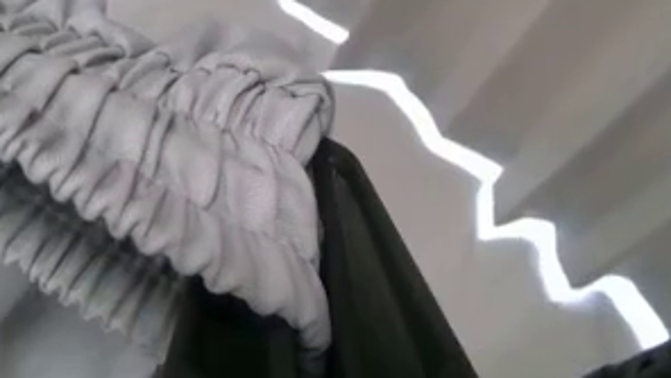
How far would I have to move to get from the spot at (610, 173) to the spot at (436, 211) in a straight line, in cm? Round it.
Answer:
Approximately 29cm.
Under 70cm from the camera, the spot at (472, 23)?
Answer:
No
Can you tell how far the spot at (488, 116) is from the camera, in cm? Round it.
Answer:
It's about 139cm away.
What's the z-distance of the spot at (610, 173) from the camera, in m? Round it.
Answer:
Depth: 1.28m.
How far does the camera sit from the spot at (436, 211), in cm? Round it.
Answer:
Maybe 138cm.
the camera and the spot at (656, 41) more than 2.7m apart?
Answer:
No
